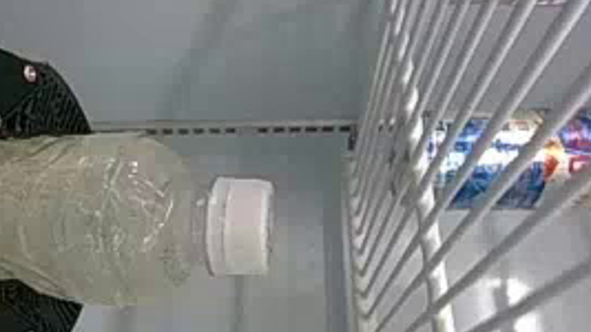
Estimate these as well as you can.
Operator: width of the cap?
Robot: 1.9 cm
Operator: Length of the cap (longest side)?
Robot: 2.8 cm
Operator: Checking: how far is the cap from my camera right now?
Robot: 14.0 cm
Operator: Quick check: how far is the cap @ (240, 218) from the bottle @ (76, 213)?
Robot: 4.6 cm
